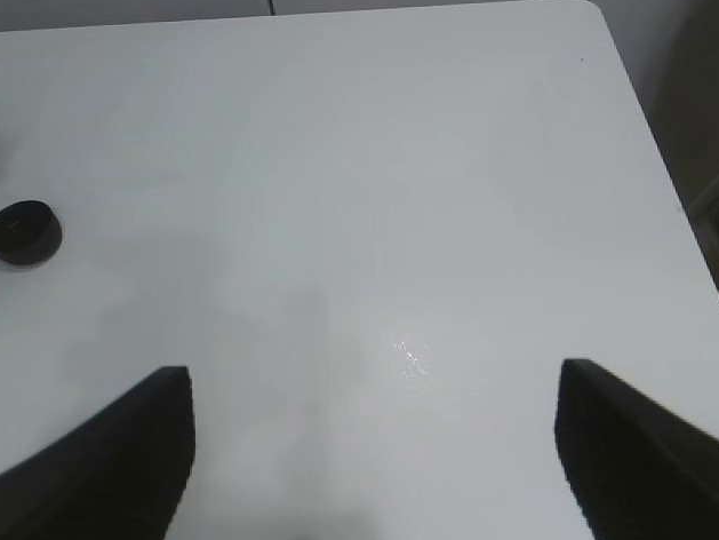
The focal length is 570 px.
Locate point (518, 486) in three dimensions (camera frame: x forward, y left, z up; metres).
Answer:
(0.339, -0.092, -0.125)

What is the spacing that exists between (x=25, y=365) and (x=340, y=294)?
0.698 ft

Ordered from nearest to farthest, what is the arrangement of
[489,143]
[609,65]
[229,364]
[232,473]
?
[232,473] < [229,364] < [489,143] < [609,65]

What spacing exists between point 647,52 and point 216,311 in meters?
0.644

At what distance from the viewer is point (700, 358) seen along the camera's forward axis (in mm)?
379

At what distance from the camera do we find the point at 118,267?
1.395 feet

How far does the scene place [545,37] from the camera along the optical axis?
56.3 cm

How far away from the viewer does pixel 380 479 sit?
342 mm

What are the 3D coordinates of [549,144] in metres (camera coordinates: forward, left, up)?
(0.485, -0.161, 0.107)

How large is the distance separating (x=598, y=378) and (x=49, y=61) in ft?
1.991

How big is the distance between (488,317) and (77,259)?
304 mm

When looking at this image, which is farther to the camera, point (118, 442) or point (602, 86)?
point (602, 86)

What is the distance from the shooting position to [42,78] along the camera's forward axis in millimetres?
540

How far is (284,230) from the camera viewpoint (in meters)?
0.441

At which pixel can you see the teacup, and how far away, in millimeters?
[25, 233], 421 millimeters

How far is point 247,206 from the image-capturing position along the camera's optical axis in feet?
1.490

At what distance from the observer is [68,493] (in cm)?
7.5

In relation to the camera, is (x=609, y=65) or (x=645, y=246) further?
(x=609, y=65)
